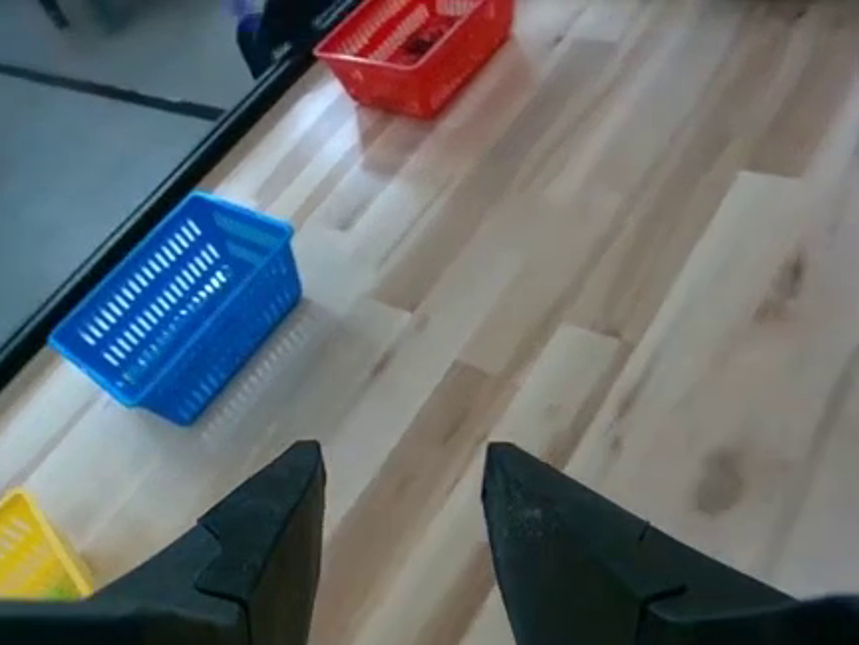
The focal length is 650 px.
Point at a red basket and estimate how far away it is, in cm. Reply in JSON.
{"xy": [408, 68], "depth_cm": 47.8}
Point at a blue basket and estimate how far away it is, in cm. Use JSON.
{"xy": [181, 311], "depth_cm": 49.0}
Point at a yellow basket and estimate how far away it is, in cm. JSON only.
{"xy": [10, 560], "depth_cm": 37.4}
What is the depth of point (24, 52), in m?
3.553
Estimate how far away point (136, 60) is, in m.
2.988
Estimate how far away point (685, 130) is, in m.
0.426
